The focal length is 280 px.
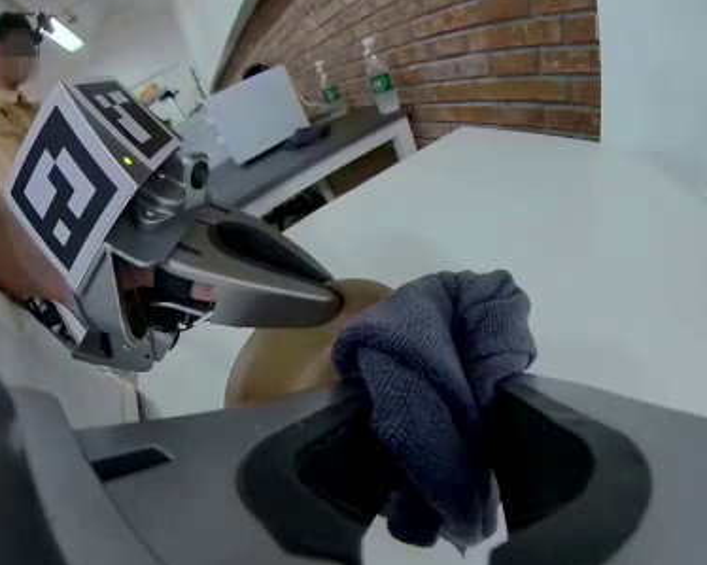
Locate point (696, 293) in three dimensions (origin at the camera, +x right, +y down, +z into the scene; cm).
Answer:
(21.1, 2.0, 9.9)

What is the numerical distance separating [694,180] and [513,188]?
0.648 feet

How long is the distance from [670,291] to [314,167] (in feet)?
2.48

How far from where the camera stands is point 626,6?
11.0 cm

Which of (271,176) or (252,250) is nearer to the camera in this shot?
(252,250)

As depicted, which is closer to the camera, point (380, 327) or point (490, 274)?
point (380, 327)

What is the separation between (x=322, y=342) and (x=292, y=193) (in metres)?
0.63

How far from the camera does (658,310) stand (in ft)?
0.37

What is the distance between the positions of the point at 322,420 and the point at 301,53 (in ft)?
4.93

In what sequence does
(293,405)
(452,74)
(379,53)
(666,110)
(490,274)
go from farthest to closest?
(379,53)
(452,74)
(666,110)
(490,274)
(293,405)

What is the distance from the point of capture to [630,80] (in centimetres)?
15.8

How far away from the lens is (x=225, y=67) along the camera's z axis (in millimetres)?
2406

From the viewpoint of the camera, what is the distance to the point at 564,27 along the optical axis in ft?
0.89

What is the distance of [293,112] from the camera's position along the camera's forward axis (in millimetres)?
906

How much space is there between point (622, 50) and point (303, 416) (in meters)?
0.40

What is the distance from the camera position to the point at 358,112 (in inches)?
36.72

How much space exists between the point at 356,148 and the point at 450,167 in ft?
1.56

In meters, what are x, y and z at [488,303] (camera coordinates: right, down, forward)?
(0.051, 0.009, 0.103)

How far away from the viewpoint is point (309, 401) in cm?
9.1

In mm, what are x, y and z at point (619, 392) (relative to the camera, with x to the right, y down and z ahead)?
(132, 66, 106)

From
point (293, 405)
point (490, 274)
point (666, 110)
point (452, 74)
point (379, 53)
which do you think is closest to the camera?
point (293, 405)

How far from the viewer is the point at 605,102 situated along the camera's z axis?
0.657 feet

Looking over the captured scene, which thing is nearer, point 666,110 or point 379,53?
point 666,110
